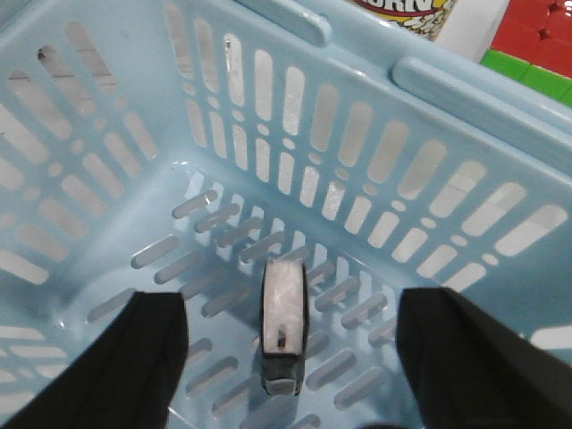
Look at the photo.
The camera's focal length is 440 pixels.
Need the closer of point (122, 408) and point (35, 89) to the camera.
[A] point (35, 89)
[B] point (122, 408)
B
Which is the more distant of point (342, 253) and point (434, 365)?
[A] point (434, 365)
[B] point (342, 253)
B
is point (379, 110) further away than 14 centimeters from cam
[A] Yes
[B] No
A
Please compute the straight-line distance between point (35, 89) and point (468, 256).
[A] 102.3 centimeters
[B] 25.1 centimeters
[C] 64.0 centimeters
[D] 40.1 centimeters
B
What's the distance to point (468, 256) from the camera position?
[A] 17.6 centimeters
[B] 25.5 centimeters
B
